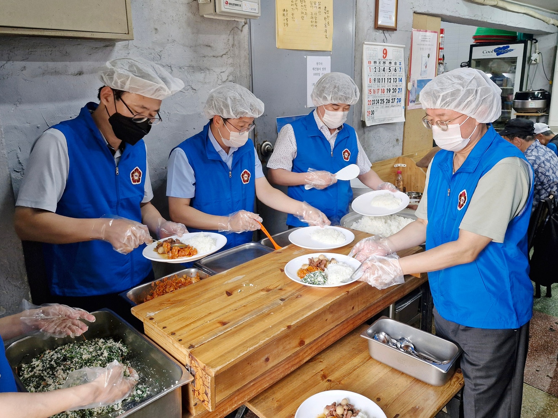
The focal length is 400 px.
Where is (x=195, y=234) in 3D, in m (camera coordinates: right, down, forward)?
(-0.45, 0.14, 2.18)

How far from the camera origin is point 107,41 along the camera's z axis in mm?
2258

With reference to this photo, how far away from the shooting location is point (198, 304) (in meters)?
1.60

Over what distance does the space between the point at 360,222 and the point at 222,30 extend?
1682 millimetres

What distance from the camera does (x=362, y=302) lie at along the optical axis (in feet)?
6.11

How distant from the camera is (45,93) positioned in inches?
81.9

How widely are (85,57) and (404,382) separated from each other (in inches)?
89.1

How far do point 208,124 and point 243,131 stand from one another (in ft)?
0.82

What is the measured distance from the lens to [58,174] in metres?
1.75

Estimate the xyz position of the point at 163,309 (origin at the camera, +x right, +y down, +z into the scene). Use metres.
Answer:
(-0.45, 0.39, 1.57)

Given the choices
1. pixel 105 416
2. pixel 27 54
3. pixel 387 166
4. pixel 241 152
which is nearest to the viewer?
pixel 105 416

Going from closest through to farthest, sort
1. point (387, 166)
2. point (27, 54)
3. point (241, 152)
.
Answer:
1. point (27, 54)
2. point (241, 152)
3. point (387, 166)

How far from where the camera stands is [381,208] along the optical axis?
9.20 ft

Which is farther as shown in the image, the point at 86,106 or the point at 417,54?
the point at 417,54

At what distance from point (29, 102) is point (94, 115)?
1.29ft

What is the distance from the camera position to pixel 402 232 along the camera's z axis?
2125mm

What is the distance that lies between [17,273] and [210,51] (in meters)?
1.88

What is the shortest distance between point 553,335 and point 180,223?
11.1 feet

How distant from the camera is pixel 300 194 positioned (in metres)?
2.99

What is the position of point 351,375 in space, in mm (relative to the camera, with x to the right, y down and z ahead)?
(305, 706, 1710)

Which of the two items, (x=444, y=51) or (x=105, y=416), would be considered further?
(x=444, y=51)

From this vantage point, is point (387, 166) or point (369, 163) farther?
point (387, 166)

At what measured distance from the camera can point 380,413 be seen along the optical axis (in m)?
1.37
